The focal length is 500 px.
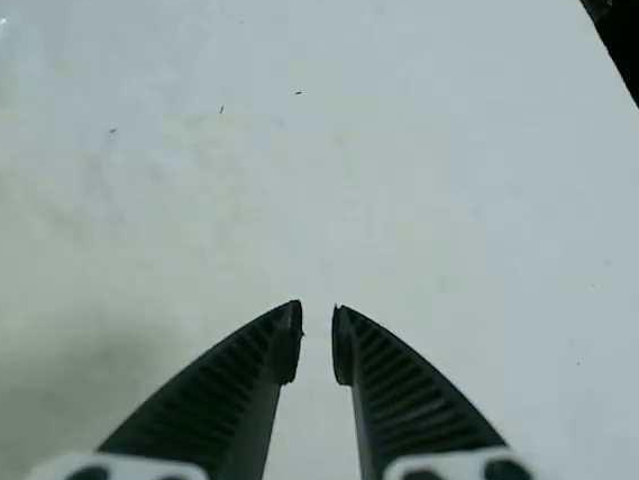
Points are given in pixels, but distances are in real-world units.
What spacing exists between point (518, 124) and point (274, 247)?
0.172 m

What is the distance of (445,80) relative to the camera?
259 mm

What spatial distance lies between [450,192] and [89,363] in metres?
0.166

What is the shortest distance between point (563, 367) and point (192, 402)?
20.2 cm

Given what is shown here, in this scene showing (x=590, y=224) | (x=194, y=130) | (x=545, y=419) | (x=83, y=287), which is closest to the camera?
(x=83, y=287)

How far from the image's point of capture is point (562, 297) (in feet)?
0.826

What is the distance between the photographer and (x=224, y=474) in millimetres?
79

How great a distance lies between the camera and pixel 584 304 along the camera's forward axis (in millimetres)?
258

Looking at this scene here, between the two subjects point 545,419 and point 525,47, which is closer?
point 545,419

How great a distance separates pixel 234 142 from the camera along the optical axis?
0.620ft

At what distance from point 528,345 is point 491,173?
86 millimetres

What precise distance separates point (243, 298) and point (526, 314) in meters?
0.140

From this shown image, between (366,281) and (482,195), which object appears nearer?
(366,281)

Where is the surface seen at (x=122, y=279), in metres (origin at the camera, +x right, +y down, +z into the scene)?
(-0.059, 0.012, 0.156)

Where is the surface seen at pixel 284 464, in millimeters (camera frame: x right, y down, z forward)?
(-11, 72, 163)

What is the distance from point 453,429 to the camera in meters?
0.086

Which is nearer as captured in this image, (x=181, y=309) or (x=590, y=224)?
(x=181, y=309)

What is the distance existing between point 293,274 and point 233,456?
0.103 m

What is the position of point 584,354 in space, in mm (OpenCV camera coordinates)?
(131, 57, 247)

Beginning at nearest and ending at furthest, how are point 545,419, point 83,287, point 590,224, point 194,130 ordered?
point 83,287 → point 194,130 → point 545,419 → point 590,224

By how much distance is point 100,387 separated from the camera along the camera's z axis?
0.144 metres

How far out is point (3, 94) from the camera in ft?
0.511

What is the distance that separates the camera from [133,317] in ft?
0.504
